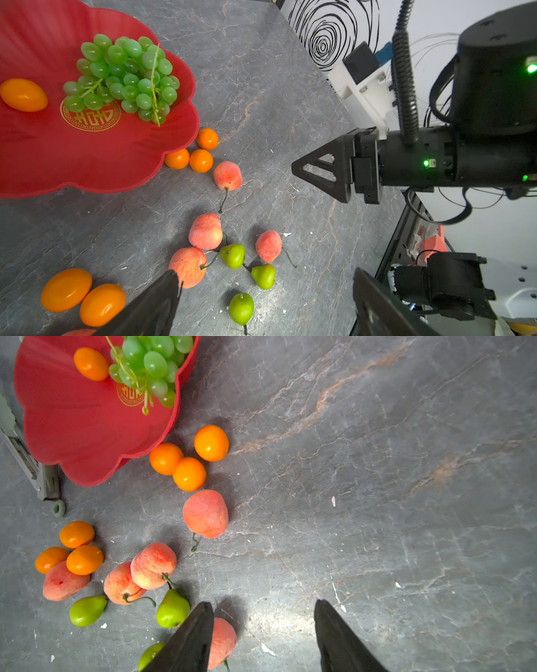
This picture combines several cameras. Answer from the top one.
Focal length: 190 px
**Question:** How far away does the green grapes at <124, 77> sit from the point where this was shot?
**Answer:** Somewhere near 24.0cm.

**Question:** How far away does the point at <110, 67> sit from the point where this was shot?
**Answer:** Somewhere near 23.9cm.

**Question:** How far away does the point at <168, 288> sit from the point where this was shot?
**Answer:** Somewhere near 8.5cm.

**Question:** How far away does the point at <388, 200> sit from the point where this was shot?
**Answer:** Somewhere near 51.2cm.

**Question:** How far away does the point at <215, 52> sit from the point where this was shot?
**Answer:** Somewhere near 39.6cm.

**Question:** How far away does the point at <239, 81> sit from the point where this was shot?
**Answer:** Somewhere near 40.1cm.

